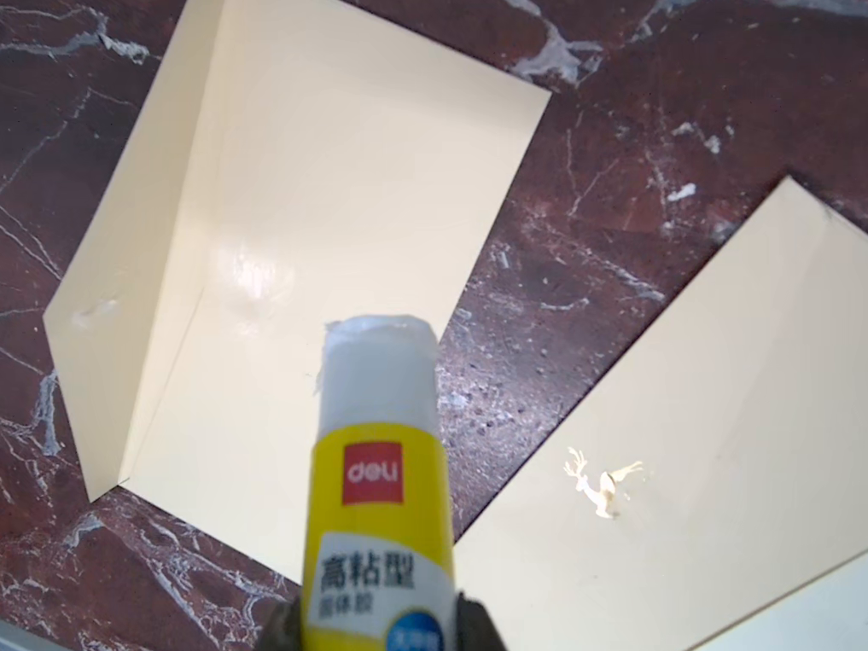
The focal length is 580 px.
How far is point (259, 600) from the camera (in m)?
0.28
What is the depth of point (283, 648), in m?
0.08
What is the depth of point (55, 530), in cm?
29.6
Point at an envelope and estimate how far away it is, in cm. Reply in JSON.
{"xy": [817, 398], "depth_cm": 18.7}
